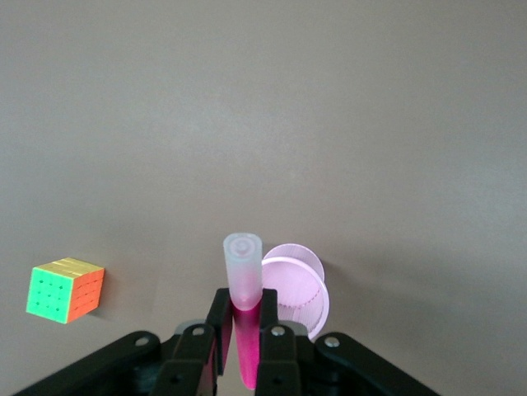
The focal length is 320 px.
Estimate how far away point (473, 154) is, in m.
0.366
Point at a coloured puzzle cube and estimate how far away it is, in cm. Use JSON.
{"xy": [64, 286], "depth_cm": 39.5}
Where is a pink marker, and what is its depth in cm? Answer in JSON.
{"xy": [242, 247], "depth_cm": 13.3}
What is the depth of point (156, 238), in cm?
43.5
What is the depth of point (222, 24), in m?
0.411
